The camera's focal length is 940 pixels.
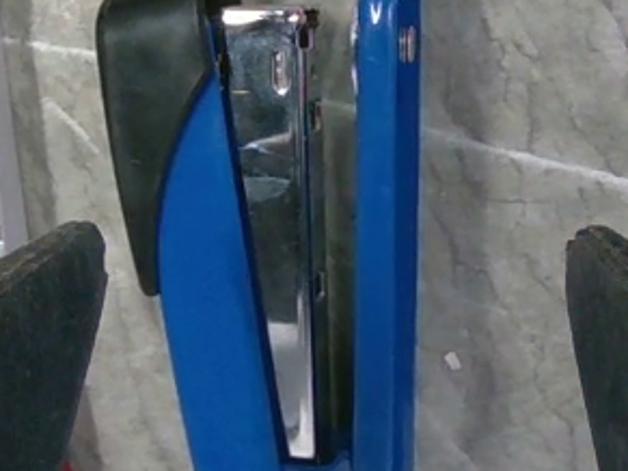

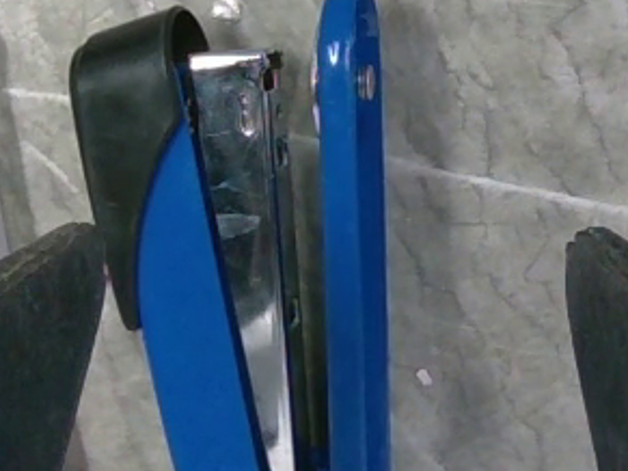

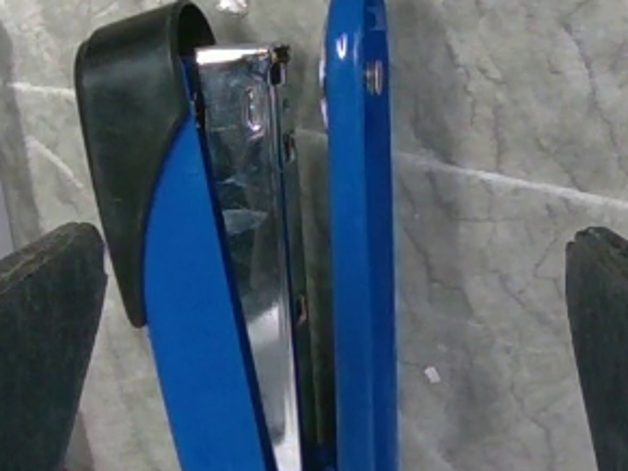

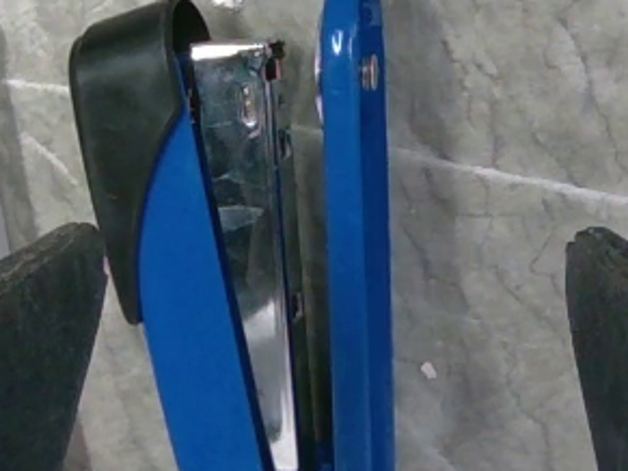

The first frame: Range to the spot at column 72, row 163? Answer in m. Approximately 0.218m
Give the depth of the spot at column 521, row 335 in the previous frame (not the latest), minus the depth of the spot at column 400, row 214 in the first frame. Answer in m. 0.041m
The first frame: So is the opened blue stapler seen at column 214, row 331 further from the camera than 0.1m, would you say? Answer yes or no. Yes
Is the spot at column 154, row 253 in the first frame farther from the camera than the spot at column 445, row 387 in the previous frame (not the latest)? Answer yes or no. No
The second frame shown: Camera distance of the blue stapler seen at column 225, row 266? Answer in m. Approximately 0.201m
